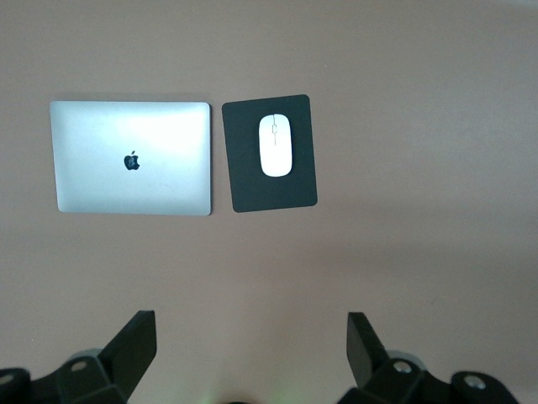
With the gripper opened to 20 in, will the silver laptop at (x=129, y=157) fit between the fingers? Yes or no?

Yes

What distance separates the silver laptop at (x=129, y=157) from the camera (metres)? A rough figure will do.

About 0.62 m from the camera.

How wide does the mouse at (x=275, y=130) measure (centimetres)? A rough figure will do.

Best guess: 6 cm.

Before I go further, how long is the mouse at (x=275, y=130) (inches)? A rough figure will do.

I'd put the mouse at (x=275, y=130) at 5 in.

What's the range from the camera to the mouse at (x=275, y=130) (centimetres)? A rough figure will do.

Looks like 60 cm.

